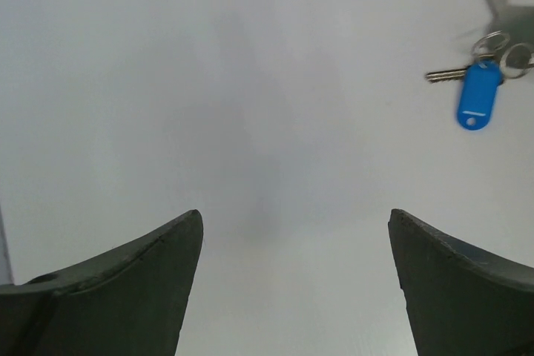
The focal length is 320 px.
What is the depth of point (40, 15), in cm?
30.1
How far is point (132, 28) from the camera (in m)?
0.28
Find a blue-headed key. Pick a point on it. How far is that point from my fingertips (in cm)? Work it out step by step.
Where the fingertips would meet: at (295, 217), depth ≈ 14.9 cm
Blue-headed key: at (483, 76), depth ≈ 22.2 cm
Forward = object depth − fingertip depth = 22.2 − 14.9 = 7.3 cm
Right of the fingertips ≈ 13.1 cm
Down from the fingertips ≈ -9.0 cm
Total distance = √(forward² + right² + down²) = √(7.3² + 13.1² + (-9.0)²) = 17.5 cm
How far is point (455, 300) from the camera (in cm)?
8.7
